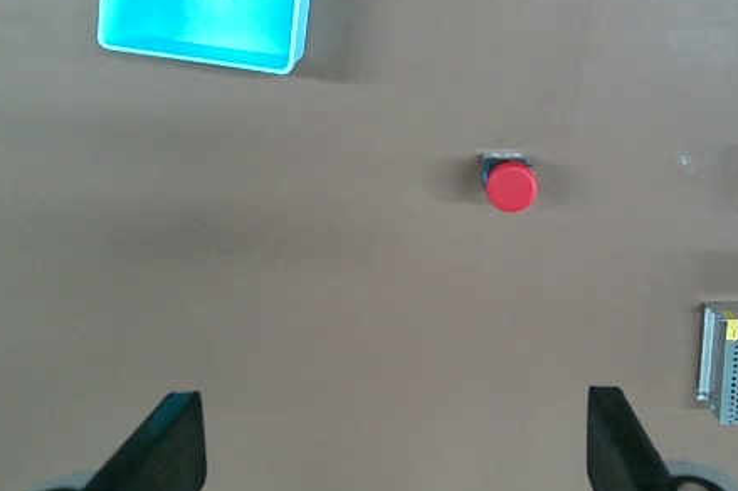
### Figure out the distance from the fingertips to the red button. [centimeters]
34 centimeters

